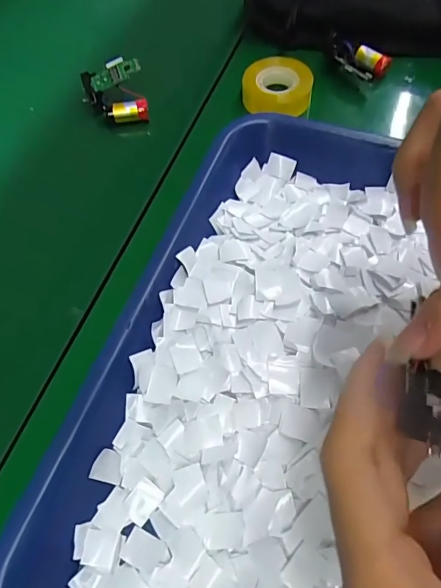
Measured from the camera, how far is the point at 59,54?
1.655ft

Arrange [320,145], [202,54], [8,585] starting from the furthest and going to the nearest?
[202,54] → [320,145] → [8,585]

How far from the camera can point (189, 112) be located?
1.812 ft

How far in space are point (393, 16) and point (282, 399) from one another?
13.25 inches

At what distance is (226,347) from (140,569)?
113 millimetres

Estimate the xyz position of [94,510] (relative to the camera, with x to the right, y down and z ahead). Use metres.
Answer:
(-0.063, 0.108, 0.211)

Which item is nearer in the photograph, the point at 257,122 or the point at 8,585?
the point at 8,585

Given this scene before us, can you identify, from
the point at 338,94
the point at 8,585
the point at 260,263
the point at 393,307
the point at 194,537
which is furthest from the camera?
the point at 338,94

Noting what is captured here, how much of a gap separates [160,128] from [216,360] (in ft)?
1.423

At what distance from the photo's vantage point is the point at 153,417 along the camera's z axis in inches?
8.82

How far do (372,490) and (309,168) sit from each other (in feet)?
0.775

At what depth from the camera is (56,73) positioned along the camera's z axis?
51.7 centimetres

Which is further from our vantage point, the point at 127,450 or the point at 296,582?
the point at 127,450

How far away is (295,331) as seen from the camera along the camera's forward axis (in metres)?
0.225

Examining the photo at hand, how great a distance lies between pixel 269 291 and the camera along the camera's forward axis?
238 mm

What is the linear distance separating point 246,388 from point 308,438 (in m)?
0.040

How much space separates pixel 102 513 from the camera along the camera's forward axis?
0.211 metres

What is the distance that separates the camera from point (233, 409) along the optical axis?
0.730 feet

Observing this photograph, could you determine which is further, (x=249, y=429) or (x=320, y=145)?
(x=320, y=145)

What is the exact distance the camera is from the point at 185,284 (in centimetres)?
25.0

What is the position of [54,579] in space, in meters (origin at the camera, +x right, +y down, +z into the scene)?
(-0.077, 0.132, 0.196)

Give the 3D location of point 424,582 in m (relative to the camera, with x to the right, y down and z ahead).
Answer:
(0.048, 0.068, 0.100)

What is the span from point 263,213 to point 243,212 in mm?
14
